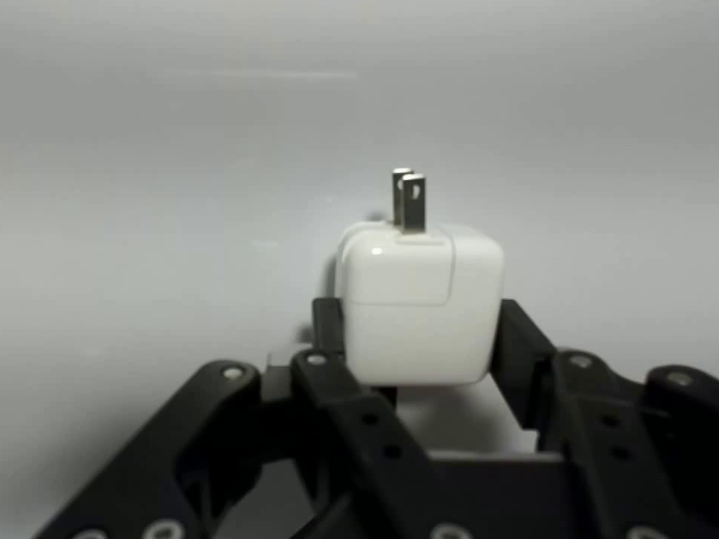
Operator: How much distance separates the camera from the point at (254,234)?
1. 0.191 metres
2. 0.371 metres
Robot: 1
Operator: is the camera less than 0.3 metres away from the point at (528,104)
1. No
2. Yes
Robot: 2
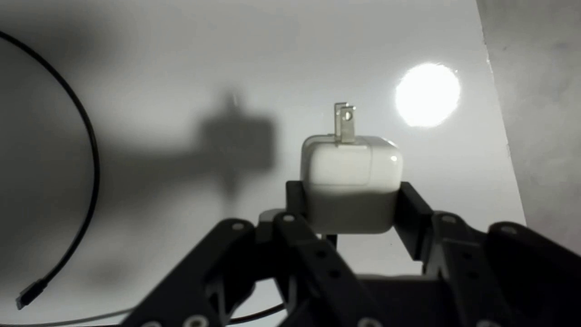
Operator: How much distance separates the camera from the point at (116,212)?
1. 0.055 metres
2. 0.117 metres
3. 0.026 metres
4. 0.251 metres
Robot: 4
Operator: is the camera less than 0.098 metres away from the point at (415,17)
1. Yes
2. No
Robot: 2
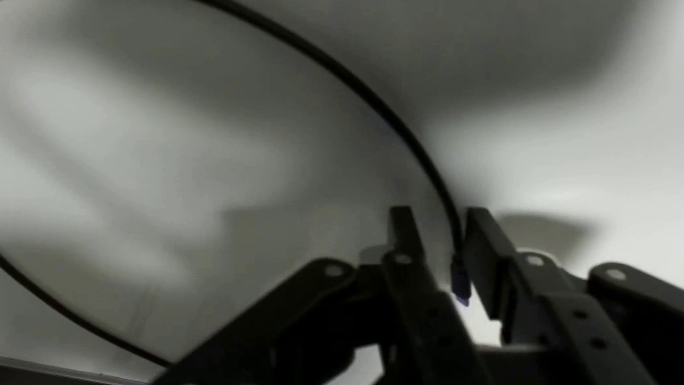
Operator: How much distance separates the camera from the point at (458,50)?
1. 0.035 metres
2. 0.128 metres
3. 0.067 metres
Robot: 2
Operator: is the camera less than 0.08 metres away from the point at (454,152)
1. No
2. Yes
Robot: 1
